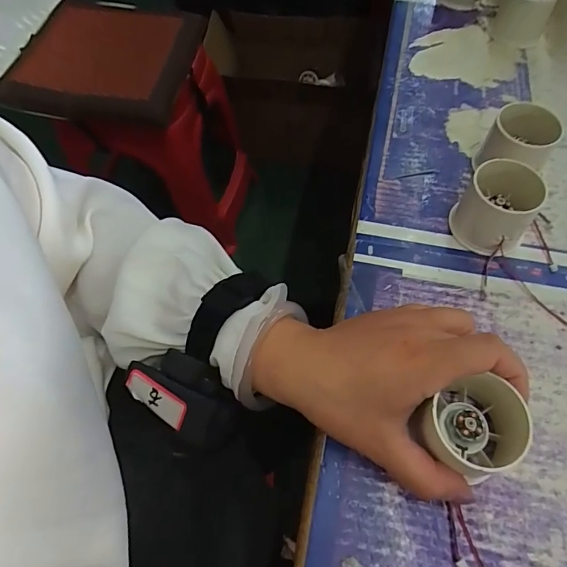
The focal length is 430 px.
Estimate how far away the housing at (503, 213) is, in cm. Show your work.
Opposite edges: (523, 164), (470, 251)
Physical size ≈ 7.6 cm
Size in the image = √((523 − 470)² + (251 − 164)²) = 102 px
Depth = focal length × physical size / size in the image = 430 × 7.6 / 102 = 32.0 cm
